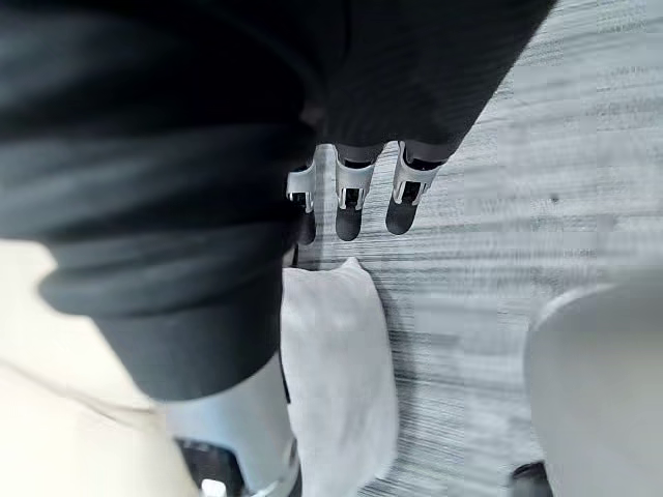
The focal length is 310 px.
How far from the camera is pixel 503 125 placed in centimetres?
51.9

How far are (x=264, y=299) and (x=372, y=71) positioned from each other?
0.172 feet

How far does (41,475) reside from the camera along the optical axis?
0.435 meters

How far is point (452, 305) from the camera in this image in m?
0.553

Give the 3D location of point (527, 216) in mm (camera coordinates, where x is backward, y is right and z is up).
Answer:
(-503, 329, 71)

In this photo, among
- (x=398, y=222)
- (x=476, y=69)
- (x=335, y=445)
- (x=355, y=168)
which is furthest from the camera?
(x=335, y=445)

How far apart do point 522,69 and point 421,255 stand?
1.117 ft

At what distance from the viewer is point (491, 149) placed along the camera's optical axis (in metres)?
0.528

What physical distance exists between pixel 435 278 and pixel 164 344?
0.559 m

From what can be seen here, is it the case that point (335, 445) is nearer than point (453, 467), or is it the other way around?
point (335, 445)

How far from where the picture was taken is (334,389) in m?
0.442

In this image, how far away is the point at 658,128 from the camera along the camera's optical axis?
0.429 metres

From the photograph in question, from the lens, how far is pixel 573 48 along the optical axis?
47.5 cm

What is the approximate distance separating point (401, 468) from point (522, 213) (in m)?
0.504

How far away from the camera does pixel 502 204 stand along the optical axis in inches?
20.49

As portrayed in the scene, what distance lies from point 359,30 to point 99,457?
0.511 m

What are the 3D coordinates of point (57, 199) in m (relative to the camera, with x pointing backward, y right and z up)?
(-0.046, -0.039, 0.009)

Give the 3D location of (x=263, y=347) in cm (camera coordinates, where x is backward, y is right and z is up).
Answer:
(-7.1, -1.4, -2.0)

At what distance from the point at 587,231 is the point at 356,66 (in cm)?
56.3

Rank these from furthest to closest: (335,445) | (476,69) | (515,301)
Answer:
(515,301) > (335,445) > (476,69)

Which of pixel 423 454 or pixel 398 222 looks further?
pixel 423 454

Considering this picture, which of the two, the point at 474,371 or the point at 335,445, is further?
the point at 474,371

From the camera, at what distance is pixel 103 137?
42 mm
